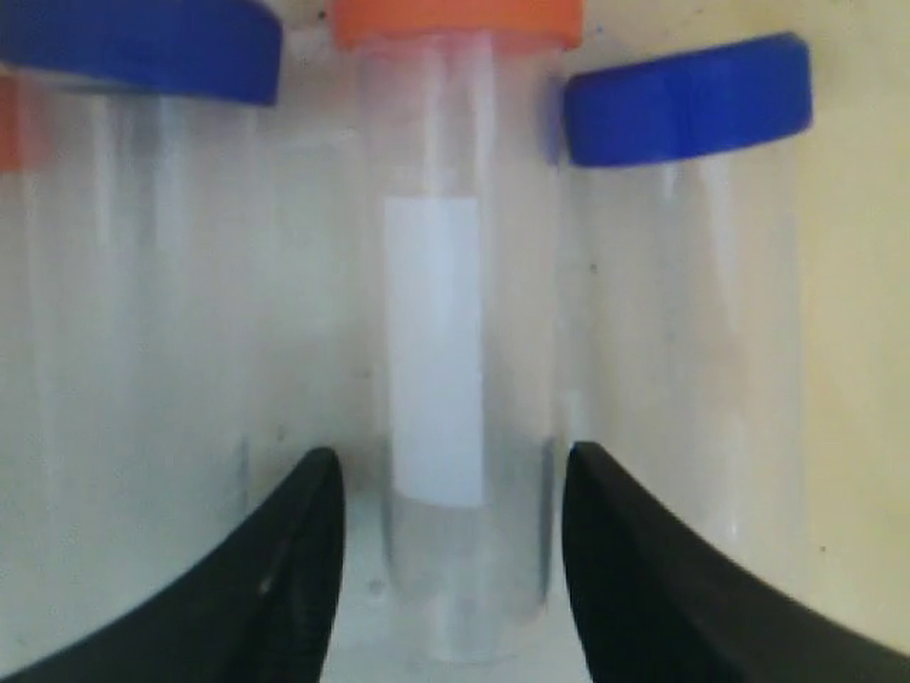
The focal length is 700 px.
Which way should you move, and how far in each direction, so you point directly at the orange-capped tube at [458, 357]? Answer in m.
Right by 0.001 meters / up by 0.027 meters.
